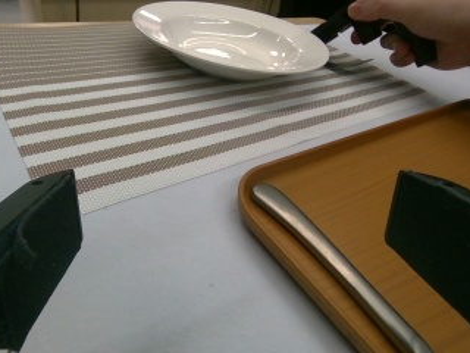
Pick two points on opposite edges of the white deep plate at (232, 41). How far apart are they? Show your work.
True span ≈ 19.4 cm
Edges: (134, 23), (325, 61)
Apparent span = √((325 − 134)² + (61 − 23)²) = 195 px
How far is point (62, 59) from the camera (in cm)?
30.8
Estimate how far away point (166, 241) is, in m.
0.165
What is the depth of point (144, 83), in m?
0.295
